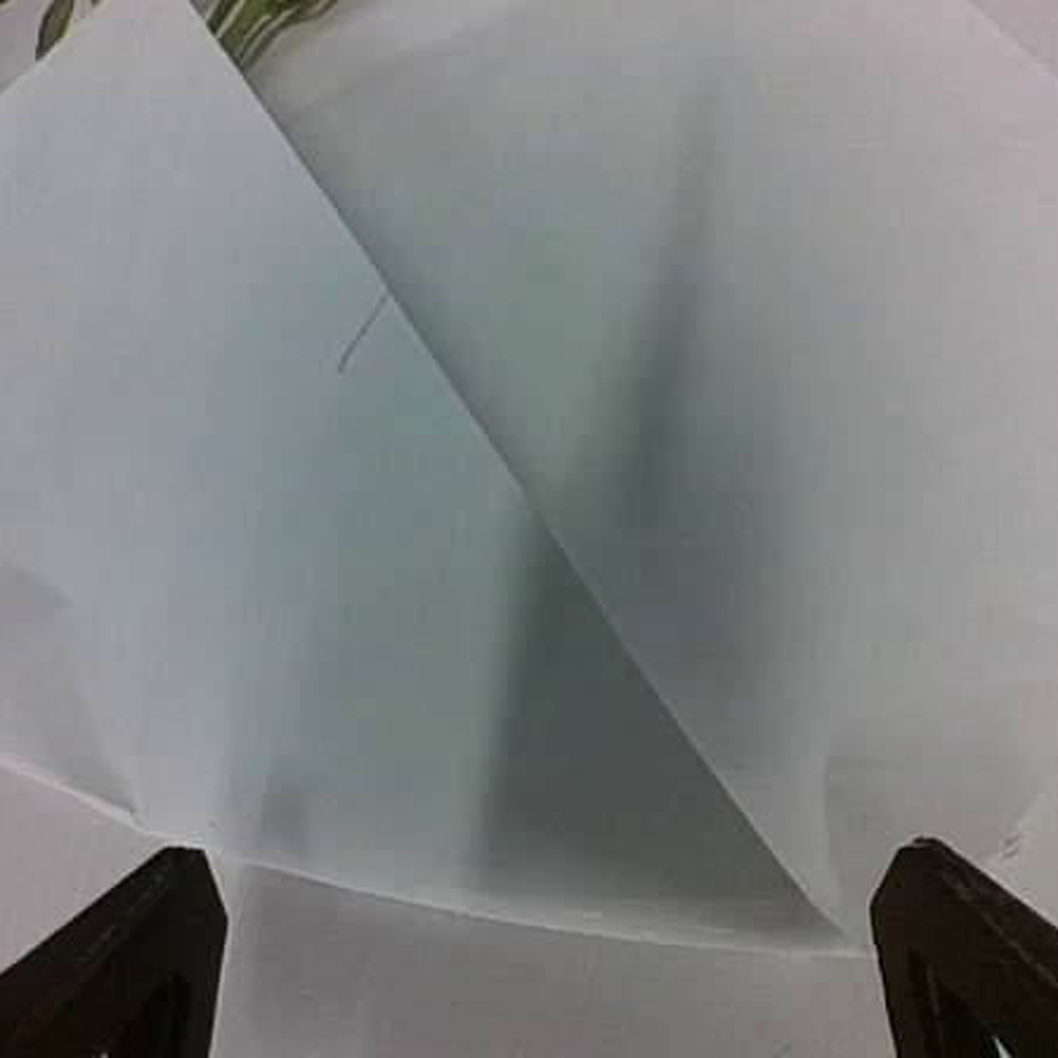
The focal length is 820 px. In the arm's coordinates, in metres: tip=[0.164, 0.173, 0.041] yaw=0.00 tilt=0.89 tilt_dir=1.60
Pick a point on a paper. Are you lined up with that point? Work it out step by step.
Paper: at (282, 516)
Going straight down, the gripper lands at: (569, 880)
Gap right in the image: about -0.061 m
Gap up in the image: about 0.074 m
Image right, in the arm's axes = (cos(yaw), sin(yaw)) = (cos(0.00), sin(0.00)) = (1.000, 0.000)
Image up, in the arm's axes = (-sin(yaw), cos(yaw)) = (0.000, 1.000)
Move = gap right * image right + gap up * image up = -0.061 * (1.000, 0.000) + 0.074 * (0.000, 1.000) = (-0.061, 0.074) m
New position = tip + move = (0.164, 0.173) + (-0.061, 0.074) = (0.103, 0.247) m
Distance to move = sqrt((-0.061)^2 + 0.074^2) = 0.096 m
Lined up (within 0.02 m)? 0.096 >= 0.02, so no
